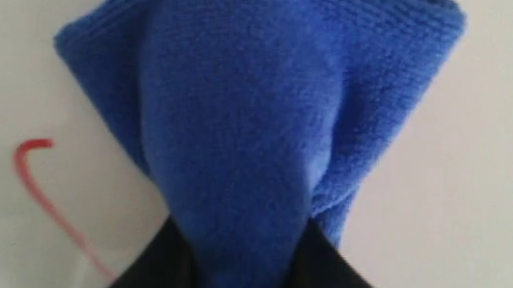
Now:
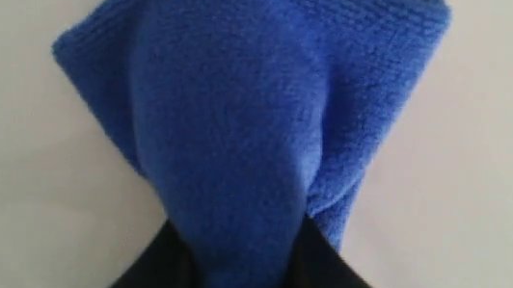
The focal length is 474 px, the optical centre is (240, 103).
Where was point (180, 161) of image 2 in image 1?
moved
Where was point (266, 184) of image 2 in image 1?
moved
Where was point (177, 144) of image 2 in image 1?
moved
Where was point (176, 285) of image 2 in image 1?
on the gripper
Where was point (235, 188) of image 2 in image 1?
moved
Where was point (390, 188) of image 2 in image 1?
out of view
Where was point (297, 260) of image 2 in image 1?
on the gripper
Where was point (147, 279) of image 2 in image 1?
on the gripper
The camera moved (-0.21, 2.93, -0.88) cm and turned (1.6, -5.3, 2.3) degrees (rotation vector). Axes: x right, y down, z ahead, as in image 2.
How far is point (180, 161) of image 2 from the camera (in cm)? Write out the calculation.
Match in image 1: it moved, so can't triangulate
Depth ~ 8.6 cm
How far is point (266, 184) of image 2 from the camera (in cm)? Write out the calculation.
Match in image 1: it moved, so can't triangulate
Depth ~ 8.4 cm
